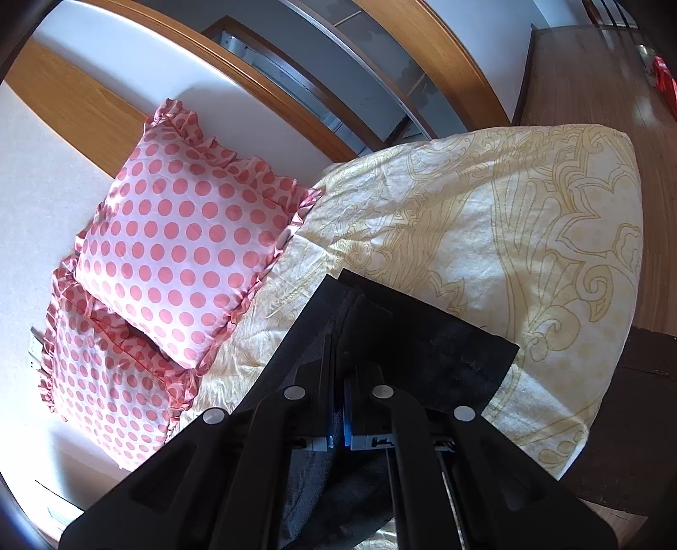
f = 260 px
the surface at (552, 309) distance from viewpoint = 0.099 meters
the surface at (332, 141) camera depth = 0.625 meters
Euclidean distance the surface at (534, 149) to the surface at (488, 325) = 0.150 meters
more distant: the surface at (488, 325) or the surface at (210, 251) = the surface at (210, 251)
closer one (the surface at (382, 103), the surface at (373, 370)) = the surface at (373, 370)
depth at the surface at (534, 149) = 0.146 meters
